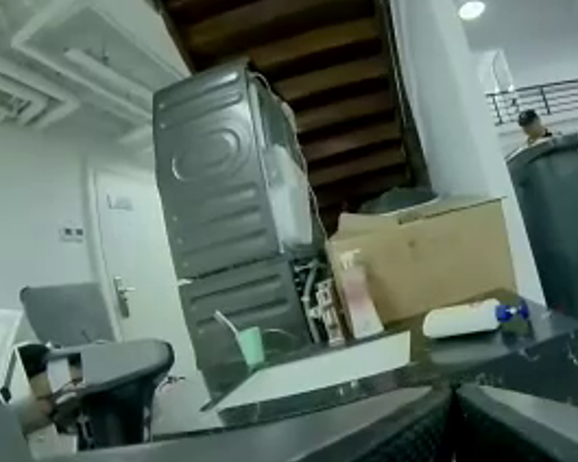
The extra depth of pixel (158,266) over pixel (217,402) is 2.24 m.
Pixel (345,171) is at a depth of 2.84 m.
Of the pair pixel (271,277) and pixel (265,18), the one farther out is pixel (265,18).
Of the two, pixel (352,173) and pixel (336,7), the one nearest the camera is pixel (336,7).
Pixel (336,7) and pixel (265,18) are 0.43 m apart.
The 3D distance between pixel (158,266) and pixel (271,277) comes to 1.91 m.
